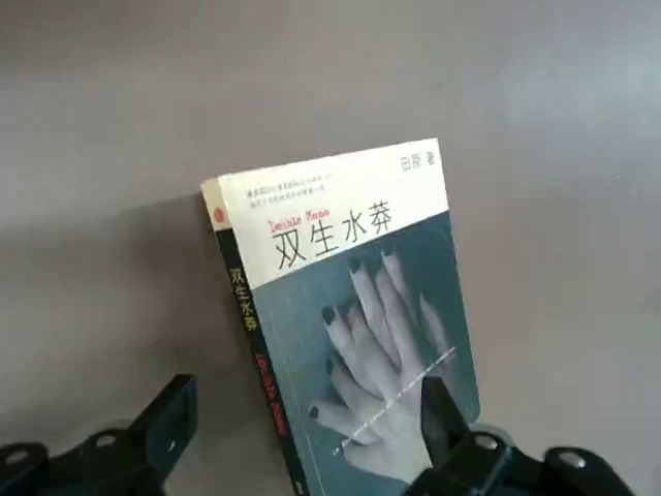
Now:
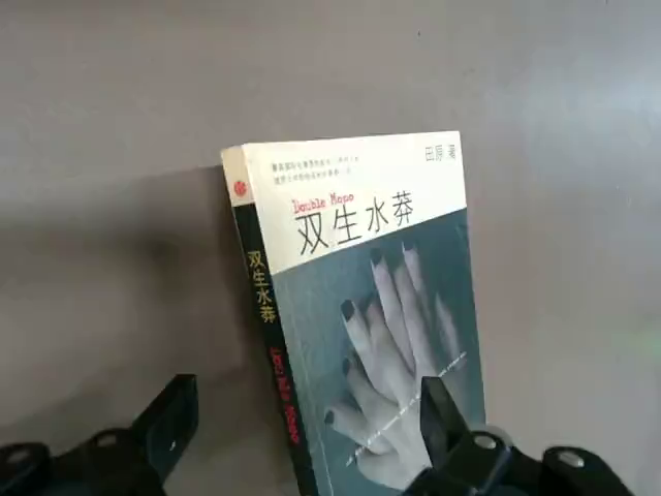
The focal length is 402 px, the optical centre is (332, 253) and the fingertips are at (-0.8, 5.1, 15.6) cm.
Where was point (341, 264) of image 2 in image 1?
[320, 274]
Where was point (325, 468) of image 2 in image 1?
[312, 458]
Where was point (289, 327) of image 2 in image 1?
[271, 333]
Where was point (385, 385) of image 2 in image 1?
[370, 382]
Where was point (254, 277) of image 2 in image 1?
[237, 291]
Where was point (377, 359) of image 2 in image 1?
[360, 358]
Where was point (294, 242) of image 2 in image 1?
[272, 258]
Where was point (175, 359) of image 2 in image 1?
[172, 358]
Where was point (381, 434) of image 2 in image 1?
[367, 426]
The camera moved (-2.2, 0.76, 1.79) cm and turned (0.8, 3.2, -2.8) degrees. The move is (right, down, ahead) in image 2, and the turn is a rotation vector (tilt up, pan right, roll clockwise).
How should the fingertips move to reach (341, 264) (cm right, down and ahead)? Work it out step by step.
Match in image 1: (320, 274)
Lens distortion: small
Corrected for the turn = (320, 274) rotated by (-0.8, -3.2, 2.8) degrees = (296, 279)
Disparity in x = 296 − 341 = -45 px
Pixels from centre = 296 − 332 = -36 px
Depth = (focal length × move right − pixels from centre × move ahead) / disparity = (402 × (-2.2) − (-36) × 1.79) / (-45) = (-884.4 − (-64.44)) / (-45) = -819.96 / (-45) = 18.2 cm
Right of the camera = (x − centre x) × depth / focal length = (341 − 332) × 18.2 / 402 = 0.4 cm
Down from the camera = (y − centre y) × depth / focal length = (264 − 253) × 18.2 / 402 = 0.5 cm
From the fingertips = (right, down, depth) − fingertips = (0.4, 0.5, 18.2) − (-0.8, 5.1, 15.6) = (1.2, -4.6, 2.6) cm
Between the fingers? no
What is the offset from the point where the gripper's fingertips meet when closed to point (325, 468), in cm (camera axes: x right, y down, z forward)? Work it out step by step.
Match in image 1: (312, 458)
Lens distortion: small
Corrected for the turn = (312, 458) rotated by (-0.8, -3.2, 2.8) degrees = (279, 464)
Disparity in x = 279 − 325 = -46 px
Pixels from centre = 279 − 332 = -53 px
Depth = (focal length × move right − pixels from centre × move ahead) / disparity = (402 × (-2.2) − (-53) × 1.79) / (-46) = (-884.4 − (-94.87)) / (-46) = -789.53 / (-46) = 17.2 cm
Right of the camera = (x − centre x) × depth / focal length = (325 − 332) × 17.2 / 402 = -0.3 cm
Down from the camera = (y − centre y) × depth / focal length = (468 − 253) × 17.2 / 402 = 9.2 cm
From the fingertips = (right, down, depth) − fingertips = (-0.3, 9.2, 17.2) − (-0.8, 5.1, 15.6) = (0.5, 4.1, 1.6) cm
Between the fingers? no
